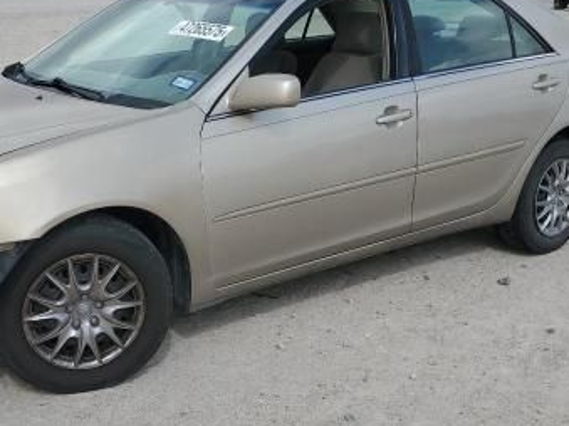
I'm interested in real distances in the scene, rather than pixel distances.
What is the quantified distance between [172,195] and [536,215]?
101 inches

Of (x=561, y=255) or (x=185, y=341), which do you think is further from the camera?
(x=561, y=255)

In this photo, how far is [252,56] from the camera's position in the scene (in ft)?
13.0

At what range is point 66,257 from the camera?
337 centimetres

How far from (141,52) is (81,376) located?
162 centimetres

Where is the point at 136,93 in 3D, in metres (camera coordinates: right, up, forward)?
(-0.66, 0.54, 3.96)

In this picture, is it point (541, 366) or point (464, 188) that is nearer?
point (541, 366)

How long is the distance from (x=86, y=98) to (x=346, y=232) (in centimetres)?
137

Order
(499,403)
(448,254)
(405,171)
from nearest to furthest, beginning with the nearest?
(499,403)
(405,171)
(448,254)

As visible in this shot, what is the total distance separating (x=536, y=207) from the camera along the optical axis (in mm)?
5312

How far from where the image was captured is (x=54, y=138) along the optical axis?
3.46 meters

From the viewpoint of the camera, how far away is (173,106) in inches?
148

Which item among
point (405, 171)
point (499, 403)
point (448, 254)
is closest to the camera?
point (499, 403)

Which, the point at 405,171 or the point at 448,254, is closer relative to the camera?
the point at 405,171

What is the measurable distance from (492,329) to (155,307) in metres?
1.72

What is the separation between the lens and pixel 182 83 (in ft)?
12.9

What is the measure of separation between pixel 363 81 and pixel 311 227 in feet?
2.67

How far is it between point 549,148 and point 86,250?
2.97 metres

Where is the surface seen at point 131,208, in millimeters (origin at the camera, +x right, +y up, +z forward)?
(-611, 16, 3559)

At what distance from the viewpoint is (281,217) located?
13.1 ft

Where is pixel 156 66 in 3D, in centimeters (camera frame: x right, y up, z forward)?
(-59, 68, 414)

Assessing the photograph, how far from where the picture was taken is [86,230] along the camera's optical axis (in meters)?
3.40

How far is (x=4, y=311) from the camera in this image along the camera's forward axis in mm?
3308
